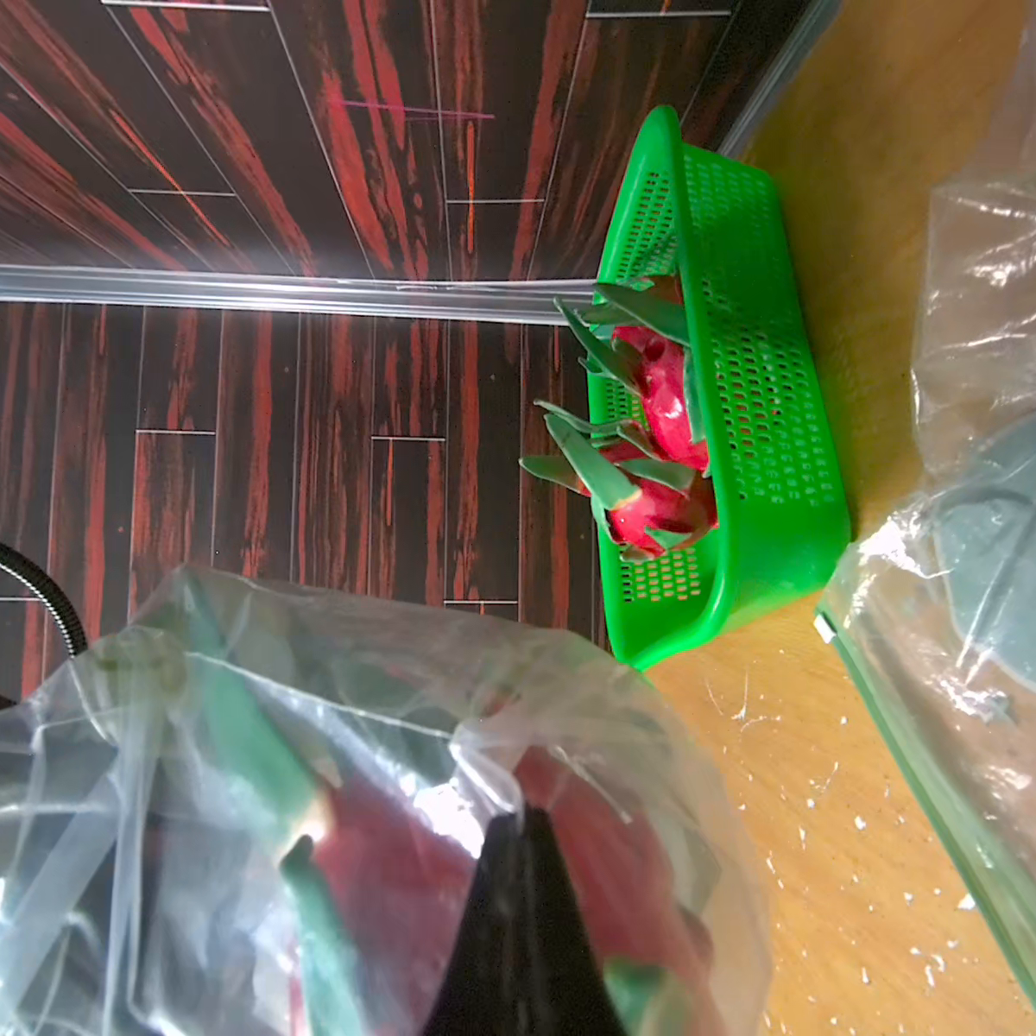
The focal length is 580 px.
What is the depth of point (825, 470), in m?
0.34
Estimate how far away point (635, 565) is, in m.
0.55
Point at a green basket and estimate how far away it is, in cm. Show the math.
Location: (696, 217)
Edge pixels: (723, 158), (725, 629)
Span in the image = sqrt((725 - 723)**2 + (629 - 158)**2) = 471 px
True span ~ 30.3 cm
Depth = focal length * true span / span in the image = 580 * 30.3 / 471 = 37.3 cm
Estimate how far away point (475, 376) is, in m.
0.88
